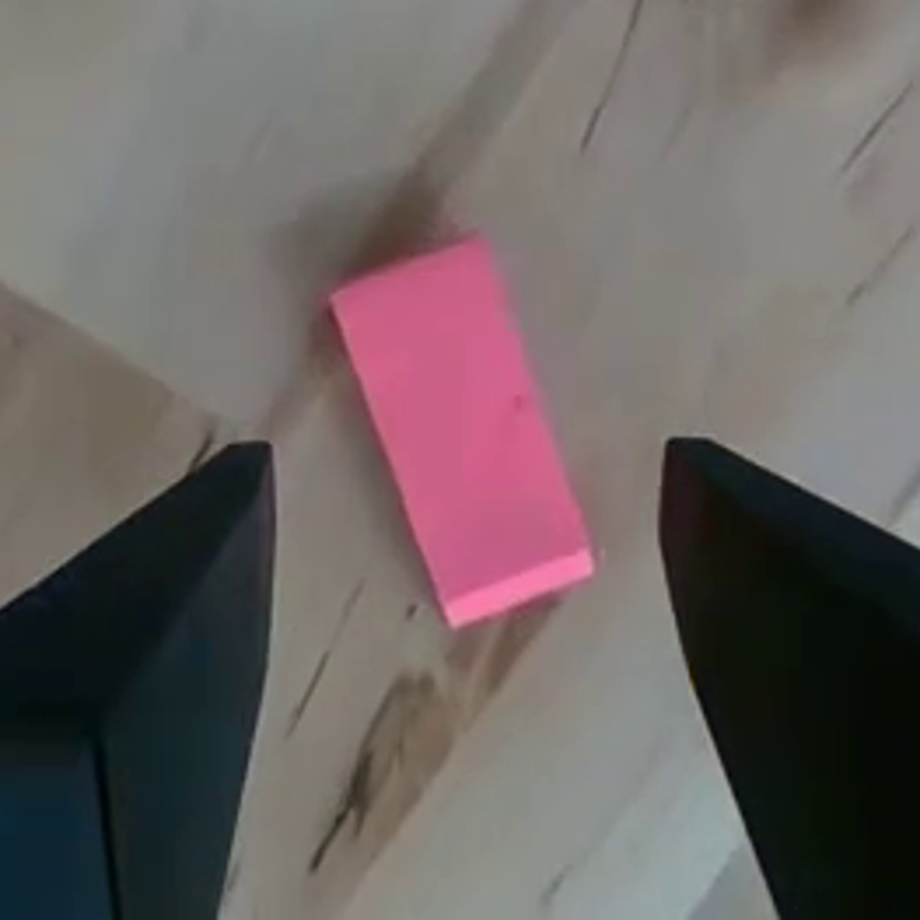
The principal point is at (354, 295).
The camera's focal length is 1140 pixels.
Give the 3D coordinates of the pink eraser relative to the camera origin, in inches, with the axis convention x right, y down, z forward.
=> 0.3, 0.1, 5.7
